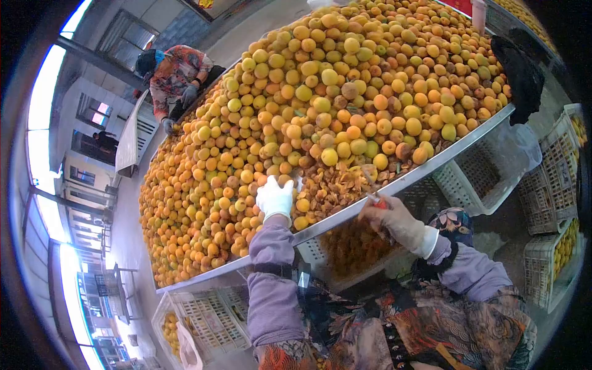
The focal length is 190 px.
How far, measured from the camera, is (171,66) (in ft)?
2.723

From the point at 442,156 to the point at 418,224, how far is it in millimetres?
189

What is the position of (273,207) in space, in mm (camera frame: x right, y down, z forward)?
(-71, 42, 435)

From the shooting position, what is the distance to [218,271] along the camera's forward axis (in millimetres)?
537

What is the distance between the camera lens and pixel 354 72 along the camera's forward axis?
429 millimetres

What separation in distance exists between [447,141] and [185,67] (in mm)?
1448

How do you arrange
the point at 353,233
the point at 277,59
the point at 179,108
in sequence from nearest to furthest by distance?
the point at 277,59
the point at 353,233
the point at 179,108

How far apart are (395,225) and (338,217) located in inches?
6.33

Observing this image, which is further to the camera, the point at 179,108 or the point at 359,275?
the point at 179,108

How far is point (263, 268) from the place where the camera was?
341 mm

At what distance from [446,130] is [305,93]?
37.8cm

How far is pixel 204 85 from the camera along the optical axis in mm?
957

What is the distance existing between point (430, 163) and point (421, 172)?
0.035 meters

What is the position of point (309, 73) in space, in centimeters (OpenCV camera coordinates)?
(1.3, -31.3, 44.1)

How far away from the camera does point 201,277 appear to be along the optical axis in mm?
568

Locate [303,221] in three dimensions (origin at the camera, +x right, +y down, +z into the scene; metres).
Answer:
(-0.002, 0.080, 0.474)

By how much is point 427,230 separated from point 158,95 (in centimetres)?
154.6

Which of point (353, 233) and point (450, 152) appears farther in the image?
point (353, 233)

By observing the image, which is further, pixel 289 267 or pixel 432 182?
pixel 432 182

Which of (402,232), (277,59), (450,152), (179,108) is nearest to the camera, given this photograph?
(402,232)

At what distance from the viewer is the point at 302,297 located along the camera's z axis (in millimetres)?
352

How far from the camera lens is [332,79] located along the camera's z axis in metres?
0.422

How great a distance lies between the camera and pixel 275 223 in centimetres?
38.1
